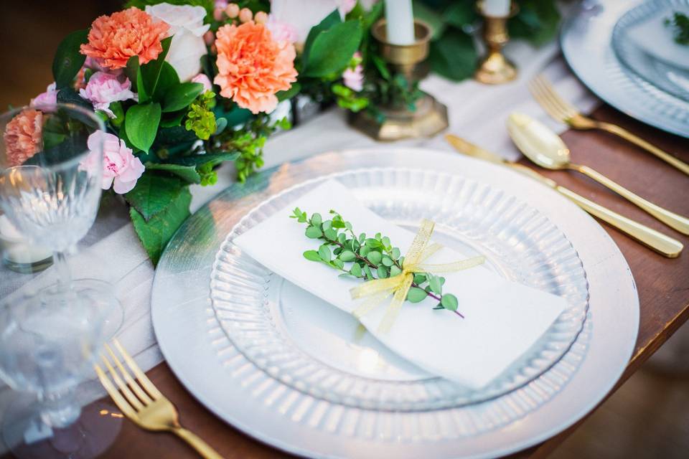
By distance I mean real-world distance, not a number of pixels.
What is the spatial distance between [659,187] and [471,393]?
0.46 metres

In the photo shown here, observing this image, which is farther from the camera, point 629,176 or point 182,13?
point 629,176

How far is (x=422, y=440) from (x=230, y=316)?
0.22 meters

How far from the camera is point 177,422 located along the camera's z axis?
0.55m

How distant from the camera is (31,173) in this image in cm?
61

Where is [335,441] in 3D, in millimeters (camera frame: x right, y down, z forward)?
(-7, 171, 522)

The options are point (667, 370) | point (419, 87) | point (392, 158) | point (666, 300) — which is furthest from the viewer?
point (667, 370)

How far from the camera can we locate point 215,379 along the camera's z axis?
1.86ft

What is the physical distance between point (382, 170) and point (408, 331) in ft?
0.91

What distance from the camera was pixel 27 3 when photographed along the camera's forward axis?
2252mm

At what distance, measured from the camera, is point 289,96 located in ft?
2.77

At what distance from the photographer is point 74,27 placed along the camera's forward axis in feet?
6.41

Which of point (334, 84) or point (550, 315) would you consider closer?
point (550, 315)

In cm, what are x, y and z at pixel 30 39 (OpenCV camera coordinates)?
(-102, -62, 211)

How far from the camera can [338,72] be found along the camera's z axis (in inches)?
35.8

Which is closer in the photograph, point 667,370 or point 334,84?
point 334,84

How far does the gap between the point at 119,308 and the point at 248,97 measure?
0.91 ft

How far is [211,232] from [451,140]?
1.24ft

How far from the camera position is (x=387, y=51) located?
35.7 inches

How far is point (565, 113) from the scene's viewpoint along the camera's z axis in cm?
96

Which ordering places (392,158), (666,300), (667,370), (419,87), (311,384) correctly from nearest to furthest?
(311,384)
(666,300)
(392,158)
(419,87)
(667,370)

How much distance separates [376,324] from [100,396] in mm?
259

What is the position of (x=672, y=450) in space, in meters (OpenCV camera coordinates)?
(0.65, 0.43, 1.28)
